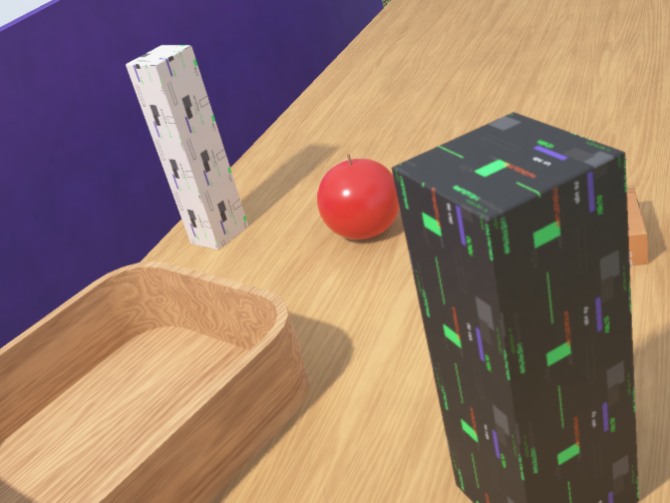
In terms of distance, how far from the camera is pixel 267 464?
0.520 meters

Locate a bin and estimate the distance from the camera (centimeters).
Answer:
(118, 396), 61.0 centimeters

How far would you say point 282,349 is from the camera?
53.5 centimetres

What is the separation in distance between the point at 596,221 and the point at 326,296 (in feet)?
1.159

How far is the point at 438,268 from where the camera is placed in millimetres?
367

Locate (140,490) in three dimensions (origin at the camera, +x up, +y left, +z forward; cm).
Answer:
(-13.6, 11.1, 45.5)

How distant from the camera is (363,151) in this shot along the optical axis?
0.895m

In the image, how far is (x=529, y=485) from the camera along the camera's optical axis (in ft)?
1.267

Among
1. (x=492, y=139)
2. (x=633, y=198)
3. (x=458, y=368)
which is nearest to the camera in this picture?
(x=492, y=139)

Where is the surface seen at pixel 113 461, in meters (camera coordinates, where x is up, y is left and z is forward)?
(-0.144, 0.152, 0.549)

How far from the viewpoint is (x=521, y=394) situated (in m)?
0.358

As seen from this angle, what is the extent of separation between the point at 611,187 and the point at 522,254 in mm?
48

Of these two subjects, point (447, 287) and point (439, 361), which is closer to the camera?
point (447, 287)

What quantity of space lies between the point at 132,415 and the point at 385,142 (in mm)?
447

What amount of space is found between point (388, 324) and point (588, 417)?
0.245m

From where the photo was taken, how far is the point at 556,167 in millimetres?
331

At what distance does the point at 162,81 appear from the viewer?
2.257 feet

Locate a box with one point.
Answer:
(188, 144)
